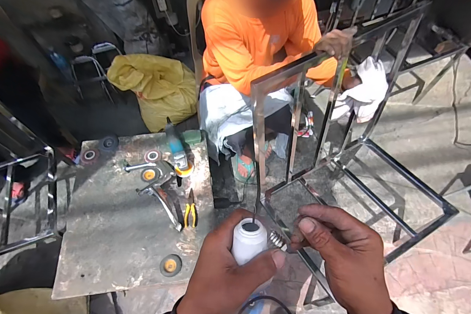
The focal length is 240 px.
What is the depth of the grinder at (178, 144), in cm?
121.2
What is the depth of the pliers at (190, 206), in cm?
110.8
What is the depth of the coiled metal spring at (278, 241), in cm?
28.7
